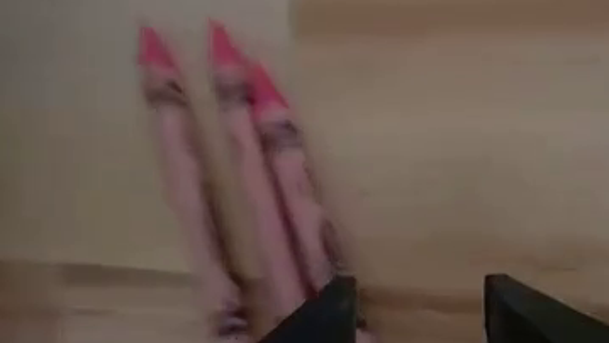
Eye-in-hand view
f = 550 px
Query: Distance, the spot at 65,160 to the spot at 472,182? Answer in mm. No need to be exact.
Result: 111 mm
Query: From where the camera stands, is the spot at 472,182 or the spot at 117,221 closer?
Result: the spot at 472,182
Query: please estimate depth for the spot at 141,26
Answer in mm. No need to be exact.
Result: 157 mm
